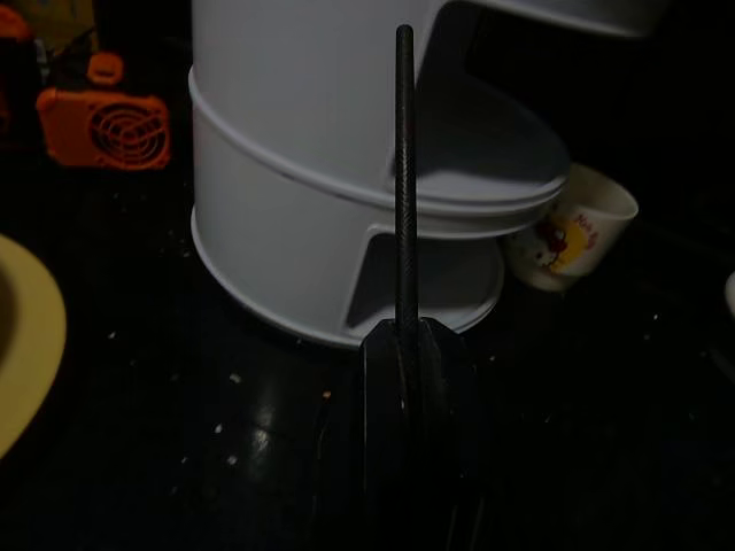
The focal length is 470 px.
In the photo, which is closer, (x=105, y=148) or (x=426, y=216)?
(x=426, y=216)

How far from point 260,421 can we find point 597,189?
308 millimetres

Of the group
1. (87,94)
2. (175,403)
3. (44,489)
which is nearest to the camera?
(44,489)

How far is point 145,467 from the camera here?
0.208m

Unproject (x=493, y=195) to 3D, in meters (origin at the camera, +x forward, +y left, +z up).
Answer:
(0.231, -0.061, 0.035)

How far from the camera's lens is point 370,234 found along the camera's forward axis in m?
0.227

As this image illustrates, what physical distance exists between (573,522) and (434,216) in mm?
175

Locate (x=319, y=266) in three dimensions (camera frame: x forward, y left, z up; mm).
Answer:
(244, 25, 0)

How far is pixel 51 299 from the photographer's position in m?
0.245

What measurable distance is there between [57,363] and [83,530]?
77 mm

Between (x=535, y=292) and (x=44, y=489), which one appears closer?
(x=44, y=489)

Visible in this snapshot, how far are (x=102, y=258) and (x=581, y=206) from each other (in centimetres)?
32.0

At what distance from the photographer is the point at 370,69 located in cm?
18.1

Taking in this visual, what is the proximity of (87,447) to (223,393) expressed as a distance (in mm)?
63

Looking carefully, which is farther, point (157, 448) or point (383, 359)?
point (157, 448)

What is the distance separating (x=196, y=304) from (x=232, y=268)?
0.033m

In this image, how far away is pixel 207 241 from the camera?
0.955 feet

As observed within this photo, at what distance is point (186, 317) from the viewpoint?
274 millimetres

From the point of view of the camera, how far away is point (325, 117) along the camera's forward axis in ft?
0.646

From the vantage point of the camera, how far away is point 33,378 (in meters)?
0.213

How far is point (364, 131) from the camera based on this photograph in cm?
19.6

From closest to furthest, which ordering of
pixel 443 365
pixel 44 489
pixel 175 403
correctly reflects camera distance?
1. pixel 443 365
2. pixel 44 489
3. pixel 175 403

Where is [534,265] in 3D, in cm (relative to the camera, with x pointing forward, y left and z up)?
(36.8, -13.0, 0.1)
